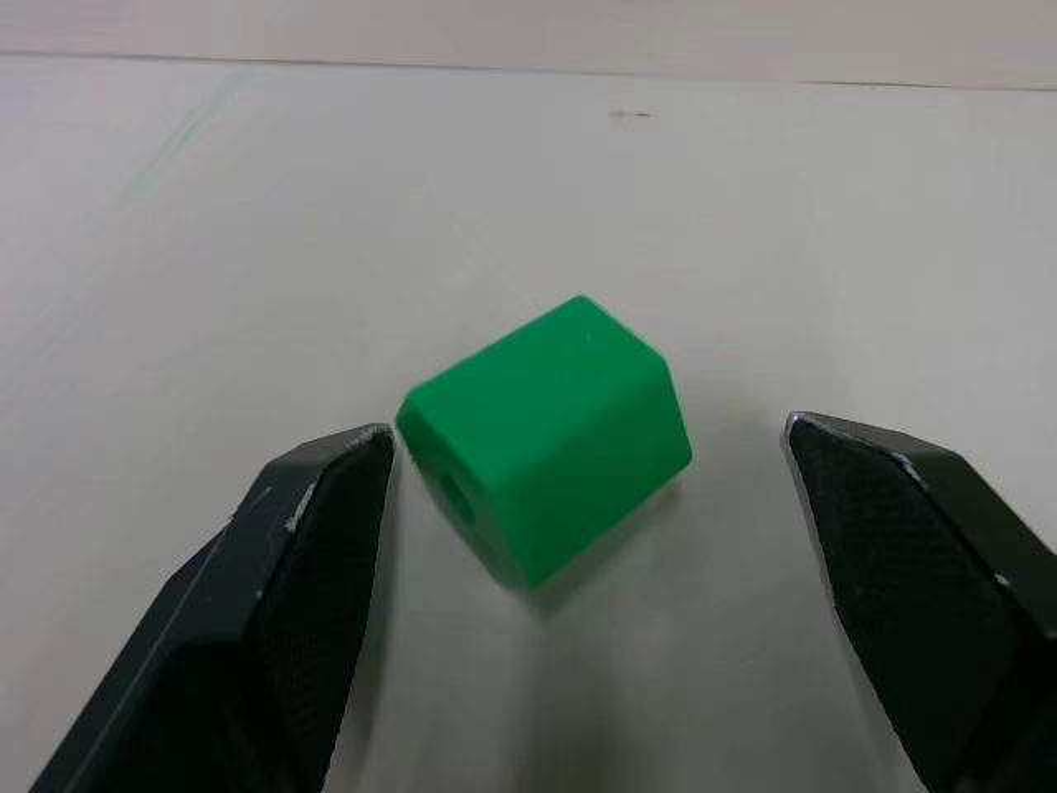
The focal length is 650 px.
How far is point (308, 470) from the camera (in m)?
0.07
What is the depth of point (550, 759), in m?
0.08
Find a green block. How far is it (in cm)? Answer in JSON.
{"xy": [552, 433], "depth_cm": 8.0}
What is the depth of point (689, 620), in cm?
9.0
